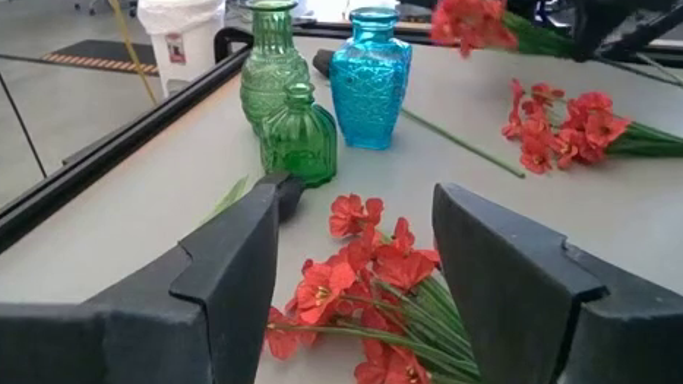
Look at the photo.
0.04 meters: is the blue vase at (x=372, y=60) wider than that?

yes

What's farther from the viewpoint: the green vase at (x=300, y=133) or the white bucket?

white bucket

distance from camera to the blue vase at (x=372, y=60) (metres)? Number only.

0.420

